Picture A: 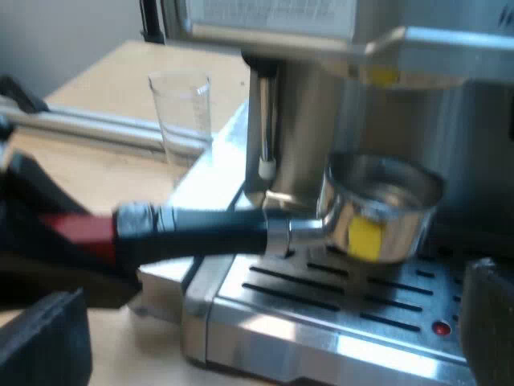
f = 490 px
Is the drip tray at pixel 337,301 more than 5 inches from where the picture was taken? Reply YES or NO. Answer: YES.
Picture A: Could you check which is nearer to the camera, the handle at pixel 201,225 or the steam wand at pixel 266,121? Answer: The handle.
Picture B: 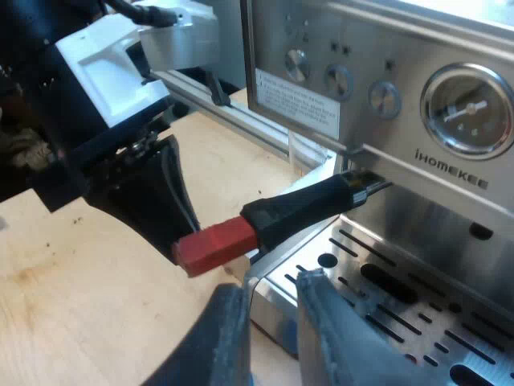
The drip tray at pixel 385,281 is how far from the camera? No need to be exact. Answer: 17 inches.
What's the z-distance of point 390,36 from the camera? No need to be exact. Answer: 9 inches.
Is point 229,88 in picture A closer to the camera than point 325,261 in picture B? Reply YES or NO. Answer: NO.
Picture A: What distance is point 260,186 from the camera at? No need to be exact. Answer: 16 inches.
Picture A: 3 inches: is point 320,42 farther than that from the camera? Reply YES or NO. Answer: YES.
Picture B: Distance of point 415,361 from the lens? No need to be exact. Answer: 15 inches.
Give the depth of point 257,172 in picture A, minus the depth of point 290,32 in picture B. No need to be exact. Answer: 4 inches.
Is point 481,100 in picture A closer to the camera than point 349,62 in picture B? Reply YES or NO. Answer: NO.
